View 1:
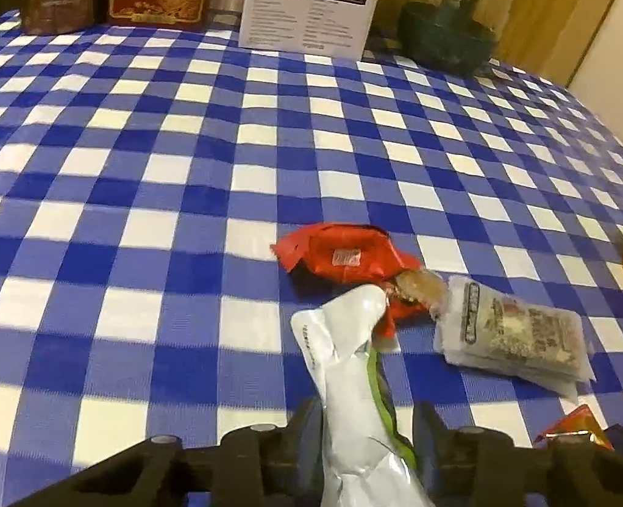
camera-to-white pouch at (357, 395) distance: 14.0 cm.
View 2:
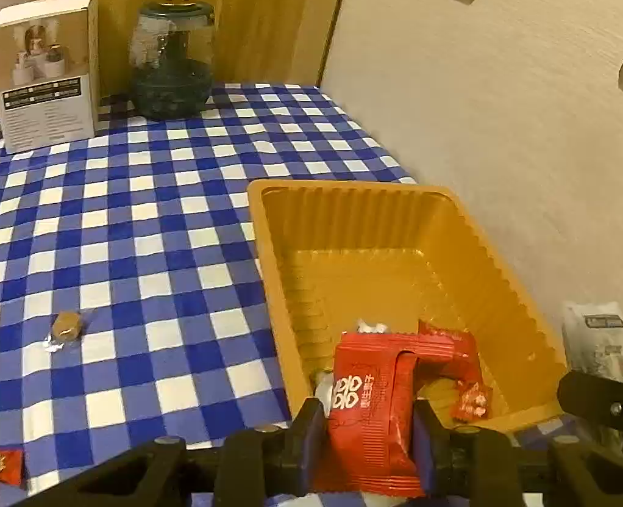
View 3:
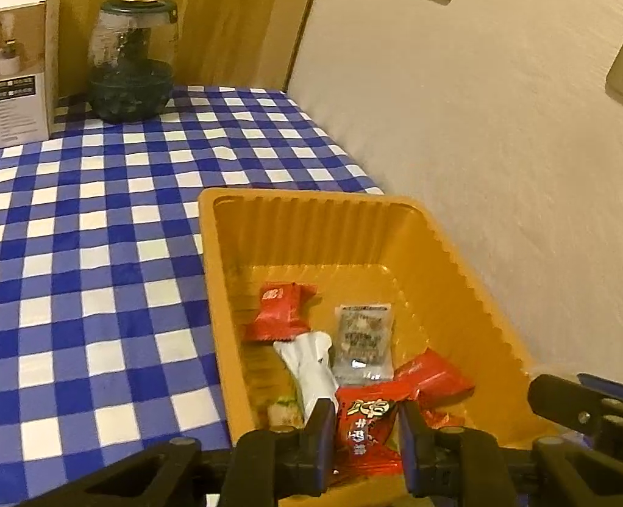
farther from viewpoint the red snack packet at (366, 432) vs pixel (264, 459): The red snack packet at (366, 432).
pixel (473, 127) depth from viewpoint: 43.3 cm.
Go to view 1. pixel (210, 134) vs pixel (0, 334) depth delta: 14.0 cm.
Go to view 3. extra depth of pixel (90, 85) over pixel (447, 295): 16.0 cm.
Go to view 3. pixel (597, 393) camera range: 14.5 cm.
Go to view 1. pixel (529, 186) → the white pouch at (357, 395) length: 28.8 cm.
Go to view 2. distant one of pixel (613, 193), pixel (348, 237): Pixel (348, 237).
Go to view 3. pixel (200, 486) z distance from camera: 8.5 cm.
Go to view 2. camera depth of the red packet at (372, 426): 13.4 cm.
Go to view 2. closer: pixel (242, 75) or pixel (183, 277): Pixel (183, 277).
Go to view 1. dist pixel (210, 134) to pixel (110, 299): 15.2 cm.
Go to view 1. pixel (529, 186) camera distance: 35.0 cm.
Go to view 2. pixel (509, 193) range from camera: 45.2 cm.
